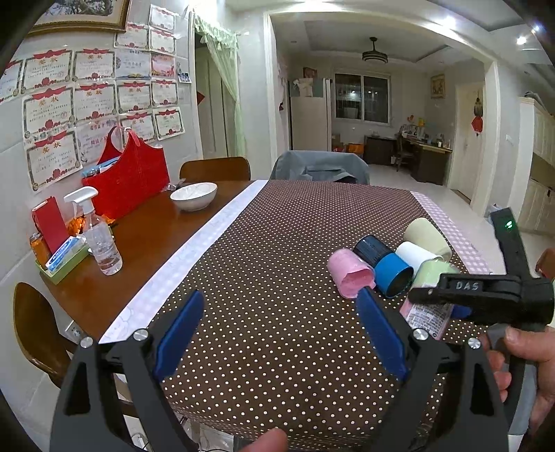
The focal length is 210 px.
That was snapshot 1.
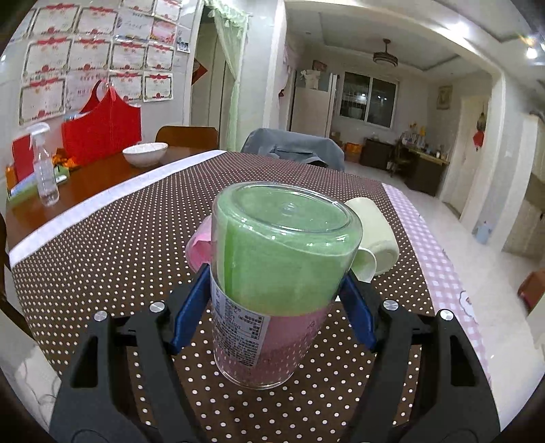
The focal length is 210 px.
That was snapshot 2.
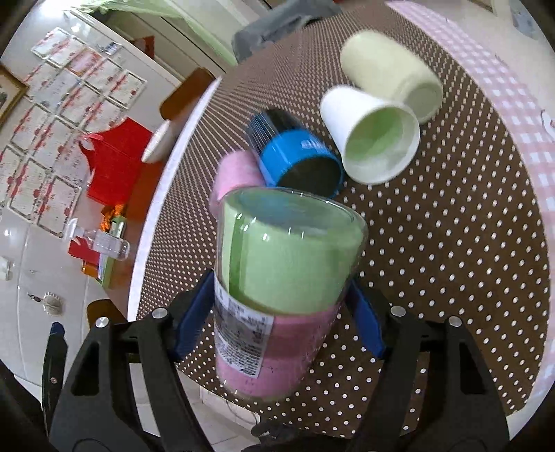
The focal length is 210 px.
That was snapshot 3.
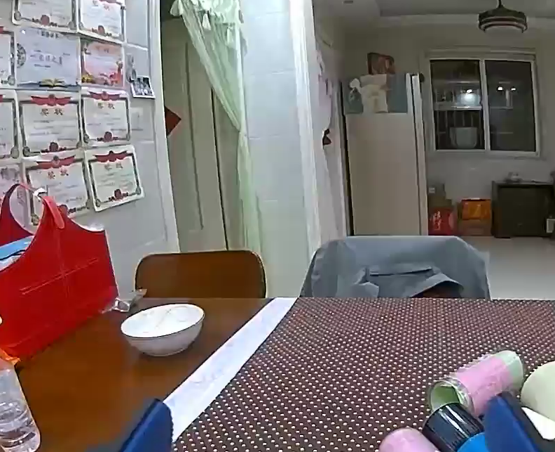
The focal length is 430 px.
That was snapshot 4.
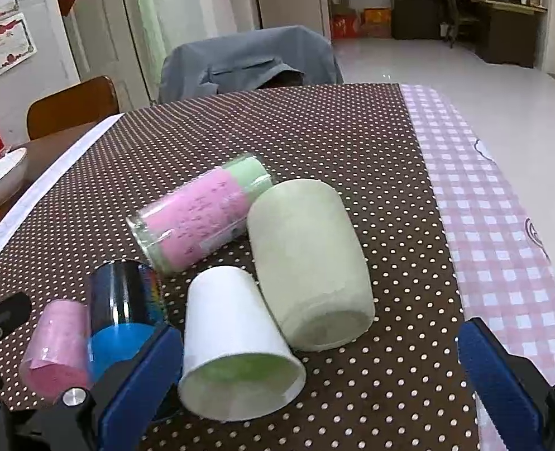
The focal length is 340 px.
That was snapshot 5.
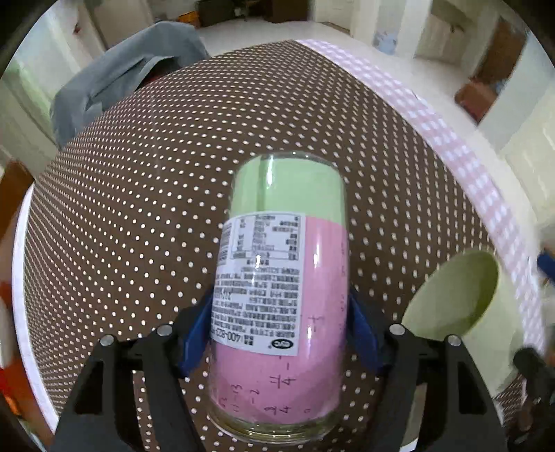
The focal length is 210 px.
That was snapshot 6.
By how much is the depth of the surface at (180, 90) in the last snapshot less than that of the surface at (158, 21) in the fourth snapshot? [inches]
59.0 inches.
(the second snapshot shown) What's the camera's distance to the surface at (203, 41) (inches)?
69.4 inches.
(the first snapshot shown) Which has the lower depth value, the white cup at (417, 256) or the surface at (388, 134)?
The white cup at (417, 256).
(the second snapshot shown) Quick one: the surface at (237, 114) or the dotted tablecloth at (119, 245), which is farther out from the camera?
The surface at (237, 114).
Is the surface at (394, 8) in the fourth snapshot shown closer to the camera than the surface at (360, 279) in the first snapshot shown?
No.
